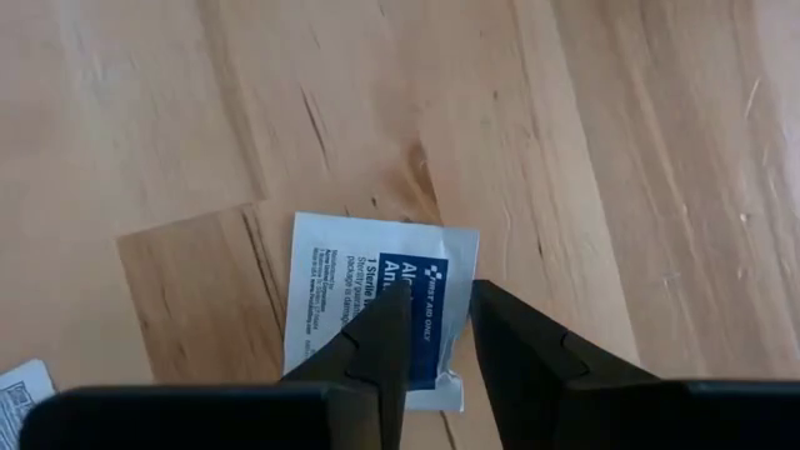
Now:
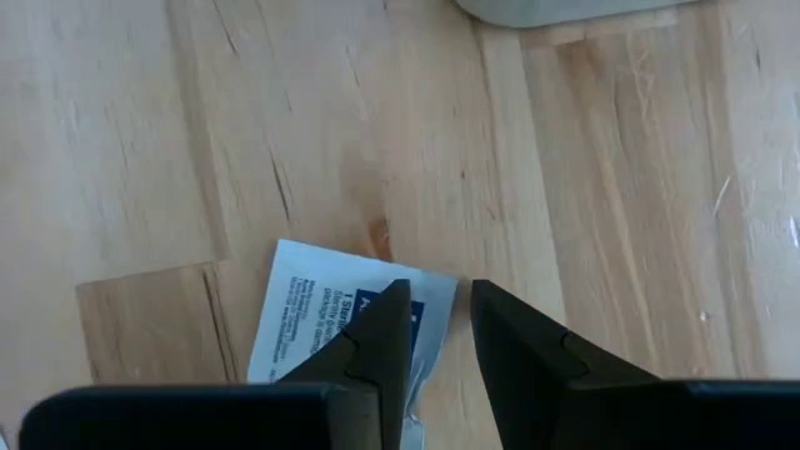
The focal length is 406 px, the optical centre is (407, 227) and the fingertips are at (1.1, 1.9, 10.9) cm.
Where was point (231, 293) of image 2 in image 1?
[273, 233]
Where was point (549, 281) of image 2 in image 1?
[589, 194]
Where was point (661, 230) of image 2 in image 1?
[696, 136]
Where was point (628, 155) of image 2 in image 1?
[656, 62]
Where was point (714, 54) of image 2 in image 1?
out of view
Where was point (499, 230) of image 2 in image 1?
[535, 147]
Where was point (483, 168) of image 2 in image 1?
[514, 87]
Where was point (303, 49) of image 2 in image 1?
out of view
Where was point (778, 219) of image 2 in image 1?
out of view
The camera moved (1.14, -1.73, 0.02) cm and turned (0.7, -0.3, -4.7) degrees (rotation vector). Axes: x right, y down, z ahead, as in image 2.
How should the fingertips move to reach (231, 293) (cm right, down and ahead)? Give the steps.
In image 1: (273, 233)
Lens distortion: small
Corrected for the turn = (273, 233) rotated by (-0.7, 0.3, 4.7) degrees = (275, 227)
Parallax in y = 227 − 293 = -66 px
Pixels from centre = 227 − 227 = 0 px
Depth = (focal length × move down − pixels from centre × move ahead) ÷ parallax = (406 × (-1.73) − 0 × 0.02) ÷ (-66) = (-702.38 − 0) ÷ (-66) = -702.38 ÷ (-66) = 10.6 cm
Right of the camera = (x − centre x) × depth ÷ focal length = (231 − 407) × 10.6 ÷ 406 = -4.6 cm
Down from the camera = (y − centre y) × depth ÷ focal length = (293 − 227) × 10.6 ÷ 406 = 1.7 cm
From the fingertips = (right, down, depth) − fingertips = (-4.6, 1.7, 10.6) − (1.1, 1.9, 10.9) = (-5.7, -0.2, -0.3) cm
Between the fingers? no
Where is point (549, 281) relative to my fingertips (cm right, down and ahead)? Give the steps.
In image 1: (589, 194)
Lens distortion: small
Corrected for the turn = (589, 194) rotated by (-0.7, 0.3, 4.7) degrees = (593, 214)
Parallax in y = 214 − 281 = -67 px
Pixels from centre = 214 − 227 = -13 px
Depth = (focal length × move down − pixels from centre × move ahead) ÷ parallax = (406 × (-1.73) − (-13) × 0.02) ÷ (-67) = (-702.38 − (-0.26)) ÷ (-67) = -702.12 ÷ (-67) = 10.5 cm
Right of the camera = (x − centre x) × depth ÷ focal length = (549 − 407) × 10.5 ÷ 406 = 3.7 cm
Down from the camera = (y − centre y) × depth ÷ focal length = (281 − 227) × 10.5 ÷ 406 = 1.4 cm
From the fingertips = (right, down, depth) − fingertips = (3.7, 1.4, 10.5) − (1.1, 1.9, 10.9) = (2.6, -0.5, -0.4) cm
Between the fingers? maybe
